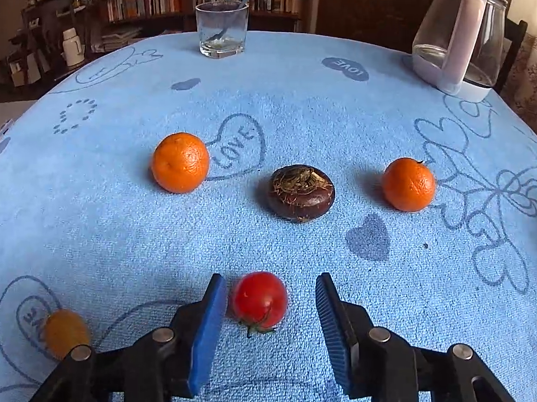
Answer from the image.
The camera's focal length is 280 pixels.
Of the dark brown fruit at (x=300, y=192) and the red tomato at (x=259, y=294), the lower depth value goes to the red tomato.
The true width of the dark brown fruit at (x=300, y=192) is 4 centimeters.
